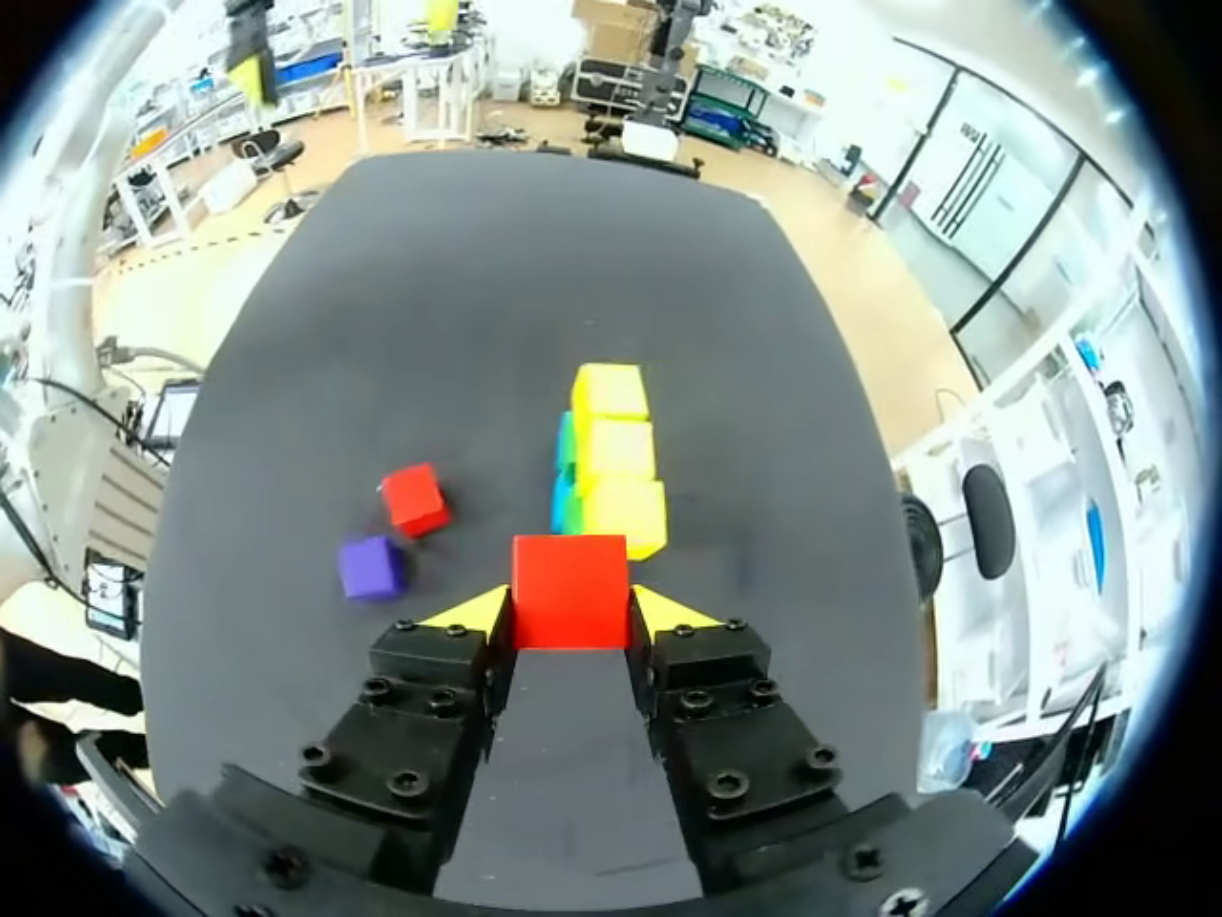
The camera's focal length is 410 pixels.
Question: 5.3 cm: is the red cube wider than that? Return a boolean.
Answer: false

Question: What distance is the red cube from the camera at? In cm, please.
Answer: about 10.0 cm

